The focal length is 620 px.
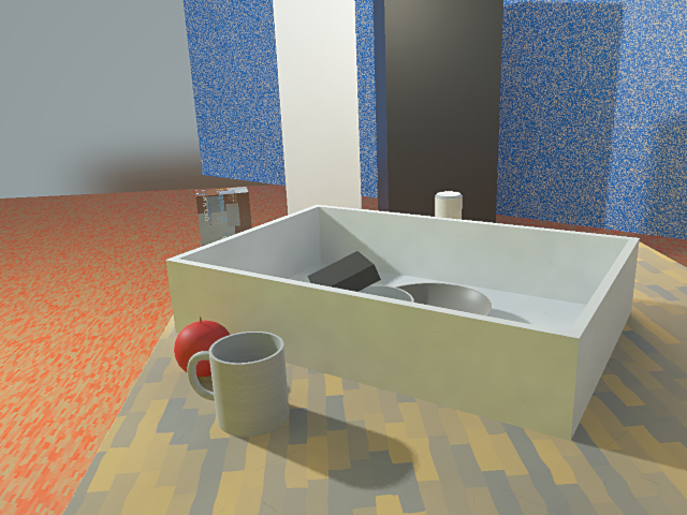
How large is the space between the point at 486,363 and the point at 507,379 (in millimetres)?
27

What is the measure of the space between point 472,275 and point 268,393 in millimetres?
530

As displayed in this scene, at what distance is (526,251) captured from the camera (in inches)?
40.47

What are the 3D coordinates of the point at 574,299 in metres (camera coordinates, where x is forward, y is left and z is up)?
(1.007, -0.379, -0.069)

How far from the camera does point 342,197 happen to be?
7.969 feet

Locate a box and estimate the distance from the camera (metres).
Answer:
(347, 274), 0.883 metres

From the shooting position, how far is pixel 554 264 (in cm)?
100.8

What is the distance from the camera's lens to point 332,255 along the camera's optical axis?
1.251m

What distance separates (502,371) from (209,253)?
519 millimetres

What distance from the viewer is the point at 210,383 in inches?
31.82

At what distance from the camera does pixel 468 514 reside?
55.7 centimetres

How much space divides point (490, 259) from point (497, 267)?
0.020m

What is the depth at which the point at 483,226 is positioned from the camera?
1057 mm

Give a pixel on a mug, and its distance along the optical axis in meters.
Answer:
[246, 385], 0.670 meters

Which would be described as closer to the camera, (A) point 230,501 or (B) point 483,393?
(A) point 230,501

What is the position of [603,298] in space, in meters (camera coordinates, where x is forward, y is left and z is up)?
(0.721, -0.305, -0.048)

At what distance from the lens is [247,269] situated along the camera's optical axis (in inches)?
42.38

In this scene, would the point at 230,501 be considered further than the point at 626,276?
No
